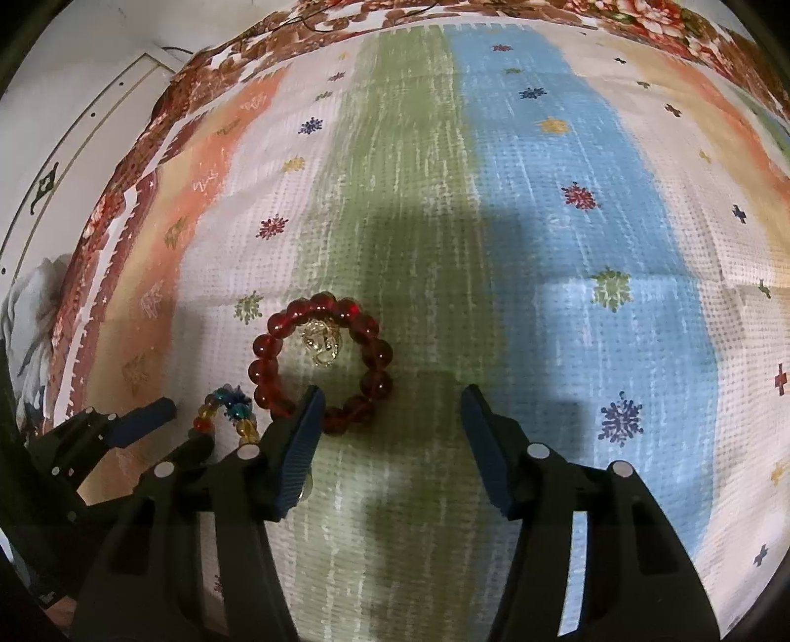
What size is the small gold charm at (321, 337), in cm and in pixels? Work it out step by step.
Real size ≈ 2.1 cm
Edge pixels: (315, 364), (326, 322)
Size in pixels = √((326 − 315)² + (364 − 322)²) = 43 px
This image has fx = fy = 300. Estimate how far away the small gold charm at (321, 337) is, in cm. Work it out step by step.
Distance = focal length × real size / size in pixels = 300 × 2.1 / 43 = 14.7 cm
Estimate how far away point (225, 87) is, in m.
0.39
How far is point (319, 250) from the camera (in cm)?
16.4
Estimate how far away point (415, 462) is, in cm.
11.3
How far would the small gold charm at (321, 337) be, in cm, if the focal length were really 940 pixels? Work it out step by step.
Distance = focal length × real size / size in pixels = 940 × 2.1 / 43 = 45.9 cm
